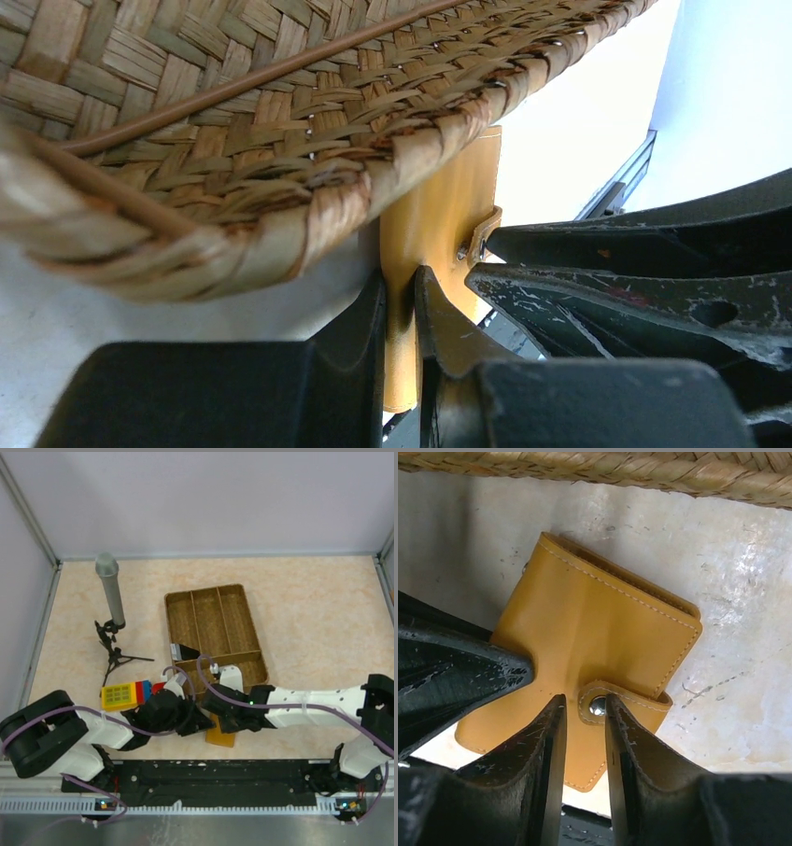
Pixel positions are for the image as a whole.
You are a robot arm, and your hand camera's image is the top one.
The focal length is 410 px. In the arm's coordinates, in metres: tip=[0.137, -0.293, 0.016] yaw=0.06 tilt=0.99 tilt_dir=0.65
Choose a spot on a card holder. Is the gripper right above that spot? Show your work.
Card holder: at (439, 196)
Spot straight below the gripper: (383, 269)
Offset right in the picture ~ 0.009 m
Offset up in the picture ~ 0.031 m
Picture right, in the arm's axes = (cos(yaw), sin(yaw)) = (cos(0.06), sin(0.06)) = (0.998, 0.060)
Picture up, in the arm's axes = (-sin(yaw), cos(yaw)) = (-0.060, 0.998)
Move = offset right * picture right + offset up * picture up = 0.009 * (0.998, 0.060) + 0.031 * (-0.060, 0.998) = (0.007, 0.031) m
New position = tip + move = (0.137, -0.293) + (0.007, 0.031) = (0.144, -0.262) m
Length of the move = sqrt(0.007**2 + 0.031**2) = 0.032 m
Lined up (within 0.02 m)? 0.032 >= 0.02, so no
